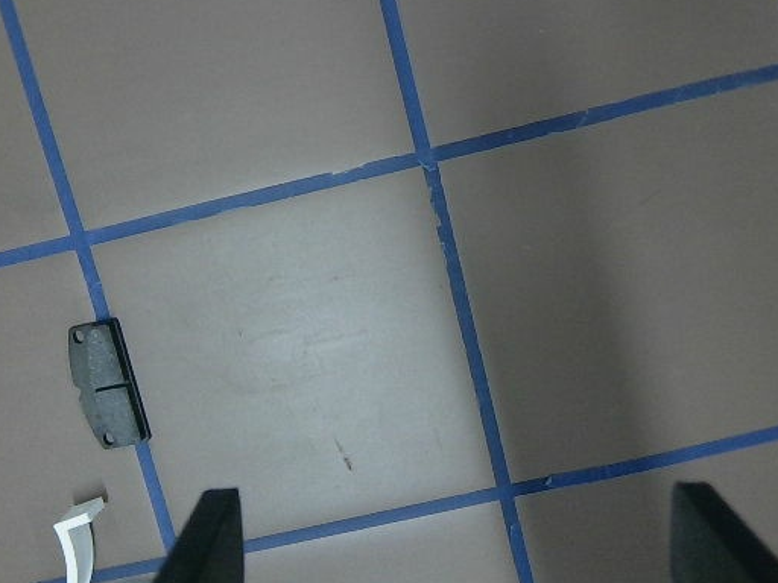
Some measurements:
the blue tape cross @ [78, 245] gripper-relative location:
23.0cm to the left / 2.3cm up / 31.7cm forward
